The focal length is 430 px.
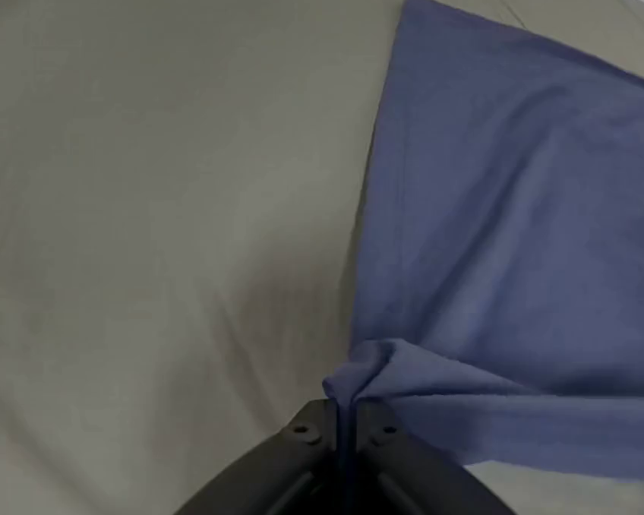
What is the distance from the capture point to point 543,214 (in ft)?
0.809

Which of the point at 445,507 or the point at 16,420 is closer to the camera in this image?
the point at 445,507

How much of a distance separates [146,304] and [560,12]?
2.075ft

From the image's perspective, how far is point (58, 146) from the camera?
9.55 inches

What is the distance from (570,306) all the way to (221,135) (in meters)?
0.234

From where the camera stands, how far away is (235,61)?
12.11 inches

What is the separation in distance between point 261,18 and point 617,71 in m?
0.381

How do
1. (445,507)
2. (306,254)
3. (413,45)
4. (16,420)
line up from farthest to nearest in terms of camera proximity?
(413,45), (306,254), (16,420), (445,507)

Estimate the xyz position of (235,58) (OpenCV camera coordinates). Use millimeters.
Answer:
(-70, -154, 310)

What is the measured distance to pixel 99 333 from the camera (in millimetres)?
185

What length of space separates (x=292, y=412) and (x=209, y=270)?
8.0 cm

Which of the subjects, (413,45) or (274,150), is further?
(413,45)

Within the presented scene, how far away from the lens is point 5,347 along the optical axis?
0.567 ft

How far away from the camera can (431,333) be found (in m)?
0.199

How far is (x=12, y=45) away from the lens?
0.299 metres

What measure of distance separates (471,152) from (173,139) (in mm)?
196

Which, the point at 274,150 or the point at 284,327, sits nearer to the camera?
the point at 284,327

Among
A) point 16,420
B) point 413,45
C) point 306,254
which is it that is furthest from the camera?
point 413,45

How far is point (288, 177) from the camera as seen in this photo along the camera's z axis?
0.250 meters

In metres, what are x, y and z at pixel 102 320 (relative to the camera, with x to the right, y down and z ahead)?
(-0.105, 0.031, 0.189)

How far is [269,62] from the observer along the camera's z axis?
311 mm

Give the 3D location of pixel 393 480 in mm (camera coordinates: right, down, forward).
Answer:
(13, 42, 74)

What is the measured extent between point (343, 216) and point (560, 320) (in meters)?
0.134
